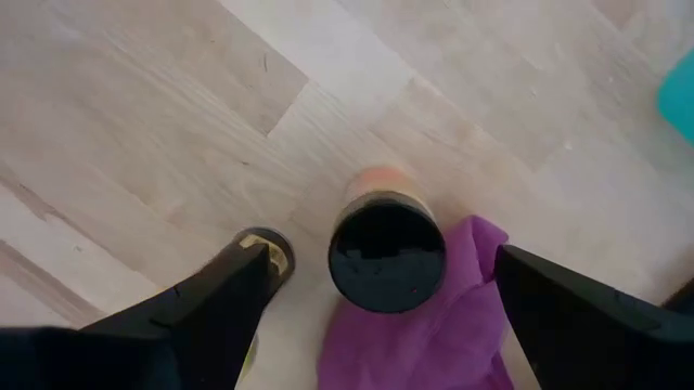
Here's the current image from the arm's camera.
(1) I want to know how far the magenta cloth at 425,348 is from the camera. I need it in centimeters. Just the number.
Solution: 20.1
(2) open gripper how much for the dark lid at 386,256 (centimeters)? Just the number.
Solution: 4.1
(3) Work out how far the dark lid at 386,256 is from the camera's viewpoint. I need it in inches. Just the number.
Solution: 5.0
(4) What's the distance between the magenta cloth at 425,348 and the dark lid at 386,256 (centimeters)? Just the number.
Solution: 10.3
